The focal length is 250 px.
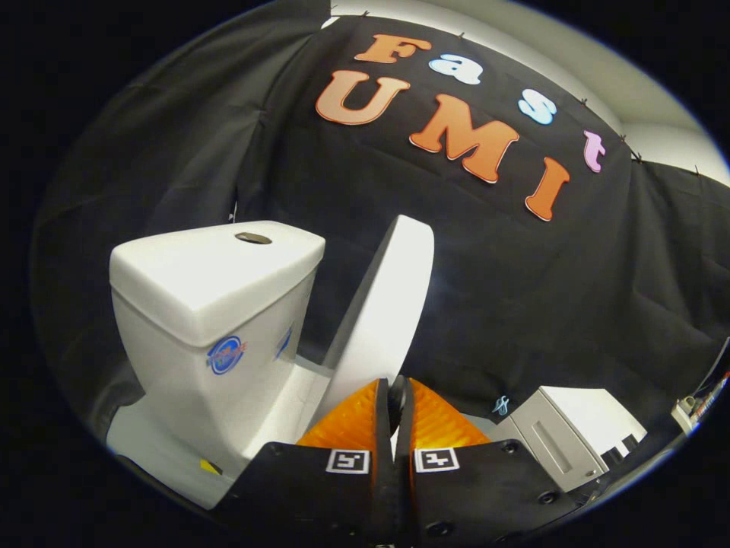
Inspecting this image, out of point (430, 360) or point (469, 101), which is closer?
point (469, 101)

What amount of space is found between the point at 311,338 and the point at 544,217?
1.46m

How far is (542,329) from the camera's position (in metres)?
1.08

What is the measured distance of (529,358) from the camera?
1.14m

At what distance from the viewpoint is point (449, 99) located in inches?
32.15

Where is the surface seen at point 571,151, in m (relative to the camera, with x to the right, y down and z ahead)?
(1.085, -0.787, 0.784)

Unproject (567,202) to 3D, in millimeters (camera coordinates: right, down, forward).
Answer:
(1030, -438, 885)

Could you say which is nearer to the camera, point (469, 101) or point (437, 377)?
point (469, 101)

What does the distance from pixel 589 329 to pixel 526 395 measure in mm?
682

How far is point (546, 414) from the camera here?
38.7 cm

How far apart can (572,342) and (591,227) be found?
826mm

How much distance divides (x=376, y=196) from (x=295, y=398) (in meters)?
0.92

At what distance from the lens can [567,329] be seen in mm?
1051

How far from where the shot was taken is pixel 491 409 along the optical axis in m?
1.28

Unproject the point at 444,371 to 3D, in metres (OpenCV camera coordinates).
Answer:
(0.437, 0.633, 1.234)

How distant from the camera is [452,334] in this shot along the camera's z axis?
1.17 meters

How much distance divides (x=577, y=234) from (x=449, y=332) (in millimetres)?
948

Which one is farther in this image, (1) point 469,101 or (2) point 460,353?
(2) point 460,353

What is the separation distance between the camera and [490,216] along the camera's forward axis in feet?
3.19

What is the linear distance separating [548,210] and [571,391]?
95.8 cm

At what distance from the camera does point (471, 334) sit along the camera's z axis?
1.16 metres
